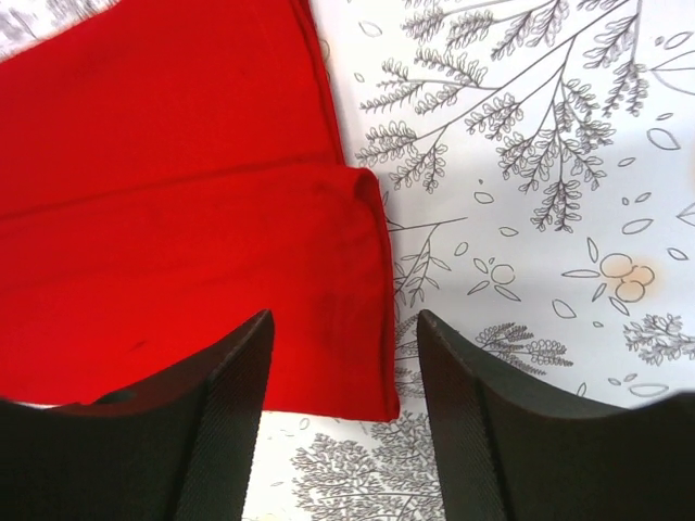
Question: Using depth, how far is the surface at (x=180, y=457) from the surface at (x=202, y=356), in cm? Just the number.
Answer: 3.3

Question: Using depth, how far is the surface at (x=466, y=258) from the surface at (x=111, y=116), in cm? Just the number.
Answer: 18.1

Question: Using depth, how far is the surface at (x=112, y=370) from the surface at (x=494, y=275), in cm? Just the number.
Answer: 21.3

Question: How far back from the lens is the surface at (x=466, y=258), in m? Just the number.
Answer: 0.162

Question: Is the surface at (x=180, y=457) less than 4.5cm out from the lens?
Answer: Nope.

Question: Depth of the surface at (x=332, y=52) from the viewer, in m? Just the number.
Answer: 0.166

